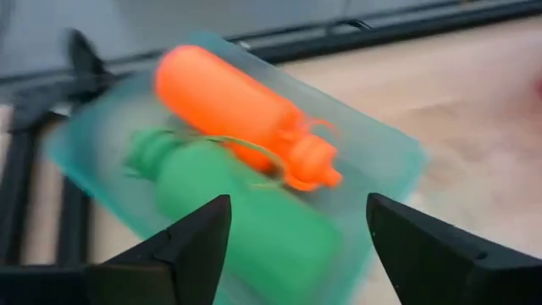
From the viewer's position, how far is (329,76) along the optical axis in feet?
1.141

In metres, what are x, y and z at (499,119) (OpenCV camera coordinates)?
(0.267, -0.042, 0.320)

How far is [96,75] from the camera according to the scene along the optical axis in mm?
311

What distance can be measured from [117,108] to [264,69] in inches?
7.03

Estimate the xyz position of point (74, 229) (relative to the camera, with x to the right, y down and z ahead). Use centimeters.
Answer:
(-18.0, 6.6, 24.5)

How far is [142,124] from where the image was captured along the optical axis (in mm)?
295

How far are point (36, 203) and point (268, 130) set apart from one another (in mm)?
238

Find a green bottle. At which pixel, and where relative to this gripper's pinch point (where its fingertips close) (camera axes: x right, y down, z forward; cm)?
(246, 215), offset (-2.8, 2.1, 7.3)

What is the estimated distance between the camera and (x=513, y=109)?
1.079ft

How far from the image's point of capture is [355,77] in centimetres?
34.8

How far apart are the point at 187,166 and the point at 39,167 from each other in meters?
0.199

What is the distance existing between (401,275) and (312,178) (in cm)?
13.9

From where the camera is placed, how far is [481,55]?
37.6 cm

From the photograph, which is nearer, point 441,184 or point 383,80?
point 441,184

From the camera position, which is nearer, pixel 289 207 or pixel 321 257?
pixel 321 257

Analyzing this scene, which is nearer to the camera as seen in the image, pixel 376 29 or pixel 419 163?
pixel 419 163

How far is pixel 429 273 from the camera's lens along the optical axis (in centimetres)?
6.9

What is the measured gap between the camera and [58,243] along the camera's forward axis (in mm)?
240
